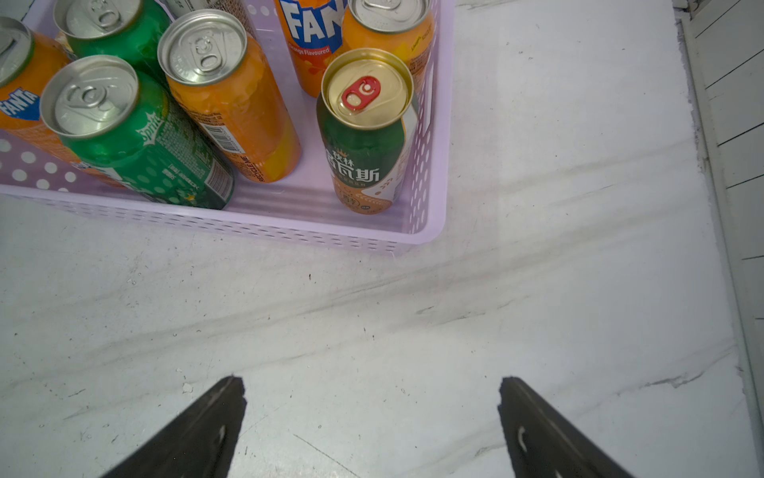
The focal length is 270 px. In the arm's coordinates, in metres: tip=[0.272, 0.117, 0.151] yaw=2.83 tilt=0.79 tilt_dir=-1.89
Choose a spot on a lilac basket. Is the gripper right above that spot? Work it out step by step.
Lilac basket: at (293, 210)
Where the gripper would land: (372, 359)
Gap right in the image ≈ -0.079 m
Gap up in the image ≈ 0.125 m
Image right, in the arm's axes = (cos(yaw), sin(yaw)) = (cos(2.83), sin(2.83)) = (-0.952, 0.307)
Image up, in the arm's axes = (-sin(yaw), cos(yaw)) = (-0.307, -0.952)
Move = gap right × image right + gap up × image up = -0.079 × (-0.952, 0.307) + 0.125 × (-0.307, -0.952) = (0.037, -0.143) m
New position = tip + move = (0.272, 0.117) + (0.037, -0.143) = (0.309, -0.026) m
Distance to move = √(0.037² + (-0.143)²) = 0.148 m
Lined up (within 0.02 m)? 0.148 ≥ 0.02, so no
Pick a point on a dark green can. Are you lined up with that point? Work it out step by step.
Dark green can: at (110, 112)
Where the gripper would land: (372, 359)
Gap right in the image ≈ -0.154 m
Gap up in the image ≈ 0.130 m
Image right, in the arm's axes = (cos(yaw), sin(yaw)) = (cos(2.83), sin(2.83)) = (-0.952, 0.307)
Image up, in the arm's axes = (-sin(yaw), cos(yaw)) = (-0.307, -0.952)
Move = gap right × image right + gap up × image up = -0.154 × (-0.952, 0.307) + 0.130 × (-0.307, -0.952) = (0.107, -0.171) m
New position = tip + move = (0.272, 0.117) + (0.107, -0.171) = (0.379, -0.054) m
Distance to move = √(0.107² + (-0.171)²) = 0.202 m
Lined up (within 0.02 m)? 0.202 ≥ 0.02, so no
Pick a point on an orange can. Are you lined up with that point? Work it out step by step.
Orange can: at (213, 62)
Where the gripper would land: (372, 359)
Gap right in the image ≈ -0.099 m
Gap up in the image ≈ 0.164 m
Image right, in the arm's axes = (cos(yaw), sin(yaw)) = (cos(2.83), sin(2.83)) = (-0.952, 0.307)
Image up, in the arm's axes = (-sin(yaw), cos(yaw)) = (-0.307, -0.952)
Move = gap right × image right + gap up × image up = -0.099 × (-0.952, 0.307) + 0.164 × (-0.307, -0.952) = (0.044, -0.187) m
New position = tip + move = (0.272, 0.117) + (0.044, -0.187) = (0.316, -0.070) m
Distance to move = √(0.044² + (-0.187)²) = 0.192 m
Lined up (within 0.02 m)? 0.192 ≥ 0.02, so no
